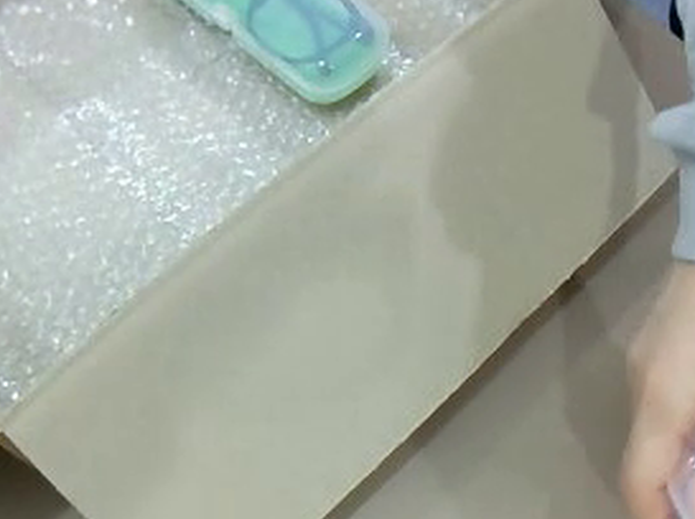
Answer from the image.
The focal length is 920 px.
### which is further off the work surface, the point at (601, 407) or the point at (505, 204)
The point at (505, 204).

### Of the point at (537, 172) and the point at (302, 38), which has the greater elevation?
The point at (537, 172).

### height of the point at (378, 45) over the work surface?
3.8 centimetres.

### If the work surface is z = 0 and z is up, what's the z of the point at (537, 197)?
5.1 centimetres.

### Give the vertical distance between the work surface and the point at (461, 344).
3.4 centimetres.

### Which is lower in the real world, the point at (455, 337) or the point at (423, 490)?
The point at (423, 490).

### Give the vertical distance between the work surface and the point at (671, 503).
4.6 centimetres.

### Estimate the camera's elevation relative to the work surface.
43.0 centimetres.

